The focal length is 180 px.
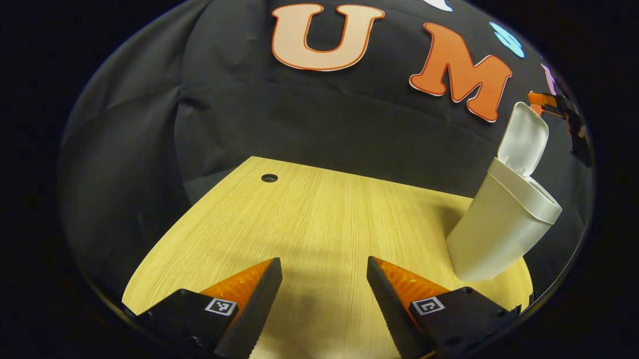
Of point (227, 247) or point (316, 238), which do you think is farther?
point (316, 238)

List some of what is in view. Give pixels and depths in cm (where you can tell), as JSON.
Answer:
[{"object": "black cloth wall", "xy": [325, 125], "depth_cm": 59.6}, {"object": "wooden table", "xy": [313, 220], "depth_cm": 46.1}, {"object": "white desktop bin", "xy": [496, 231]}]

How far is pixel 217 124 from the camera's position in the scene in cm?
54.7

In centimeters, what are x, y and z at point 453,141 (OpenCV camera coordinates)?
(50.9, -16.8, 53.1)

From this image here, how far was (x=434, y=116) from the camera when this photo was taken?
0.49 meters

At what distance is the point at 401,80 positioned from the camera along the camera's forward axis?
1.459 feet

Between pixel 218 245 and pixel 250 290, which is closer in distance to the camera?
pixel 250 290

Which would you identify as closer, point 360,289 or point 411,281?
point 411,281

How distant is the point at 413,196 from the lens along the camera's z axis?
0.63 metres

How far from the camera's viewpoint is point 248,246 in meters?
0.35

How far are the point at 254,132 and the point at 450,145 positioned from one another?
0.76 meters

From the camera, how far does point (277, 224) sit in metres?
0.43

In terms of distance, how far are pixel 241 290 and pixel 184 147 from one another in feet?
2.03

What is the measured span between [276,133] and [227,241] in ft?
1.51

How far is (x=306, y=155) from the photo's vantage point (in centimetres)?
68.5

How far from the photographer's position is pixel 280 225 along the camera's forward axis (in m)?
0.43

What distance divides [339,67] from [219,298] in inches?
24.57

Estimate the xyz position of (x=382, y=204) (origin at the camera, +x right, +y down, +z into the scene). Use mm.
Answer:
(207, 93, 558)
